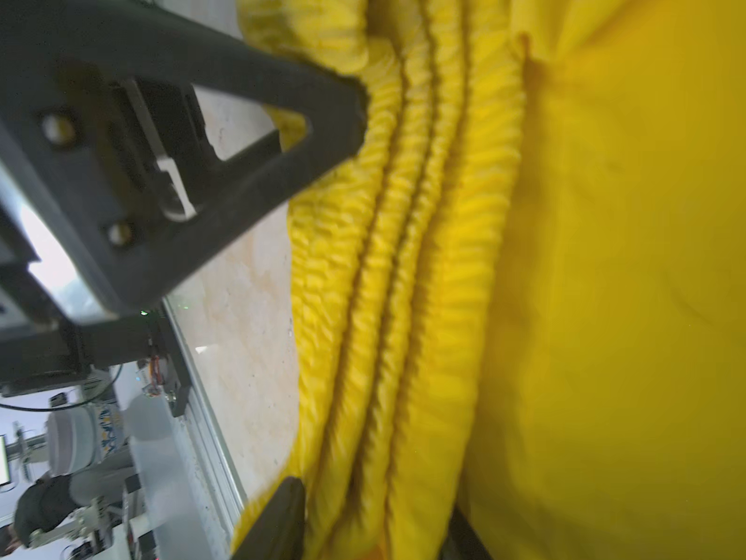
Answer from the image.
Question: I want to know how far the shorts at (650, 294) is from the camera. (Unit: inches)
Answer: 2.5

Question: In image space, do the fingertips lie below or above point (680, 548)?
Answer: above

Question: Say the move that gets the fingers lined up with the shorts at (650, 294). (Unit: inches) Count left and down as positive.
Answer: -2.1, -2.4

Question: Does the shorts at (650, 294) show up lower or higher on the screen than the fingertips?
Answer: higher

